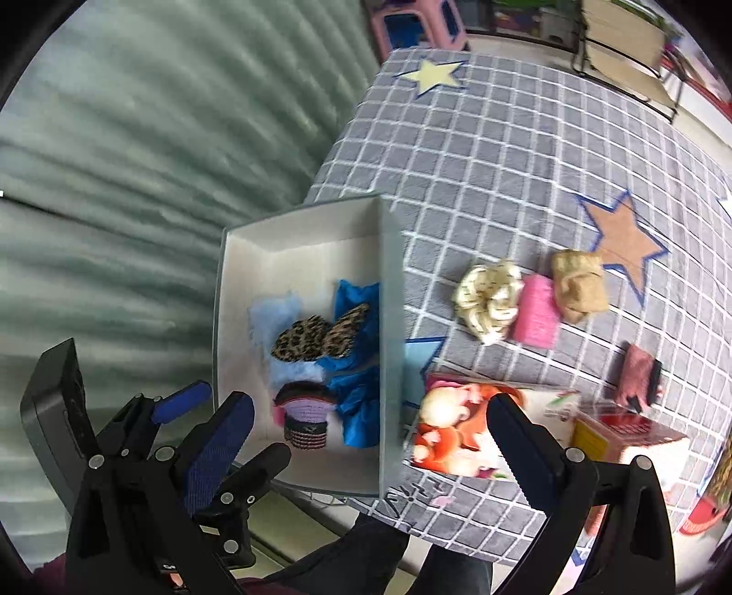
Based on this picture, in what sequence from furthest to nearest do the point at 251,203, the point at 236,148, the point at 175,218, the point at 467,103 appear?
the point at 251,203 > the point at 236,148 > the point at 175,218 > the point at 467,103

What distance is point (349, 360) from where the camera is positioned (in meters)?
0.31

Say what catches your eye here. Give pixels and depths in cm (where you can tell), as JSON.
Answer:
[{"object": "red-and-yellow carton", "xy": [627, 435]}, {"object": "white box", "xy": [389, 283], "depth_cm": 25.0}, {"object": "leopard-print scrunchie", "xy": [316, 339], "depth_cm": 27.6}, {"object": "beige scrunchie", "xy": [579, 283], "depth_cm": 21.0}, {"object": "pink sponge", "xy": [538, 313], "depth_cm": 23.8}, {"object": "picture book", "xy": [462, 430], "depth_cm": 21.9}]

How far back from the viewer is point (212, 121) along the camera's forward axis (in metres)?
0.49

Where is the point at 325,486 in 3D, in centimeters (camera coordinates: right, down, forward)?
(-4.2, 16.8, 23.4)

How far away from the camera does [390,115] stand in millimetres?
348

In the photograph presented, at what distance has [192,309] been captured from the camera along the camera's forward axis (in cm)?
61.7

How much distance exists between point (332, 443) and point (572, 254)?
0.34 m

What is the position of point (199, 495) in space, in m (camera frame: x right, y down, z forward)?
(-0.051, 0.056, 0.061)

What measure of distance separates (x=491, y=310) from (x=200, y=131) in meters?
0.70

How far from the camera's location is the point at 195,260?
59.1 centimetres

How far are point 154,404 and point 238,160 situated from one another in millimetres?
679

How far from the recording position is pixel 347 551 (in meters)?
0.33

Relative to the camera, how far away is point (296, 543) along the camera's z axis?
2.197 ft

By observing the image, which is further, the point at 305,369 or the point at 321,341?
the point at 305,369

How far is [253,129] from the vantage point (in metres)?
0.59

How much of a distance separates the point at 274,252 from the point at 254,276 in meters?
0.05

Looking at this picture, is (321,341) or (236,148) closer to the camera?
(321,341)
